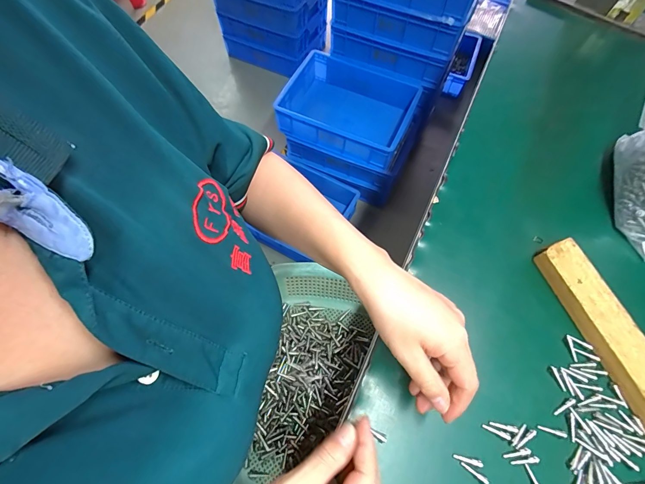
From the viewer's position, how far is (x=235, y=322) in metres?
0.218

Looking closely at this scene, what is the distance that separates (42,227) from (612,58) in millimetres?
754

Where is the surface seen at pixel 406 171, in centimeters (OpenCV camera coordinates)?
(35.3, -29.7, 141.4)

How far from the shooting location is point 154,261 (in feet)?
0.614

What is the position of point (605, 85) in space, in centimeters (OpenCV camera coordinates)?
(41.2, -22.7, 49.1)

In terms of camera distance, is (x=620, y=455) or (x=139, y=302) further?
(x=620, y=455)

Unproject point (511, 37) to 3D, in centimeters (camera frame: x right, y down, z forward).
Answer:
(30.1, -32.5, 53.9)

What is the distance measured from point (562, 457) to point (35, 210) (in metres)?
0.423

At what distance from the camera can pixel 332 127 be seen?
40.26 inches

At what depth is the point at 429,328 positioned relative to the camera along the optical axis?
251mm

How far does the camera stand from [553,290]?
0.368m

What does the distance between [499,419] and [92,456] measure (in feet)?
1.055

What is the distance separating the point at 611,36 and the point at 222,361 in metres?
0.768

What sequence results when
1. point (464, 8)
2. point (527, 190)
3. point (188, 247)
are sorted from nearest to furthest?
point (188, 247), point (527, 190), point (464, 8)

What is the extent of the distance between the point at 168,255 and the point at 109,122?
0.078m

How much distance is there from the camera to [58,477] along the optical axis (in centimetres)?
14.0

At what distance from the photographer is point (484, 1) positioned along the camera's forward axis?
1.579 metres

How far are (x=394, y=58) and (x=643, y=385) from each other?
1.055 metres

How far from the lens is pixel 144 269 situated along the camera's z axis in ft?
0.597

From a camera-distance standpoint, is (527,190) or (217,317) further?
(527,190)

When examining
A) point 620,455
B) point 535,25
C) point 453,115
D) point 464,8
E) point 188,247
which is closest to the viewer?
point 188,247

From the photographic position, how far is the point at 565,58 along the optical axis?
531mm
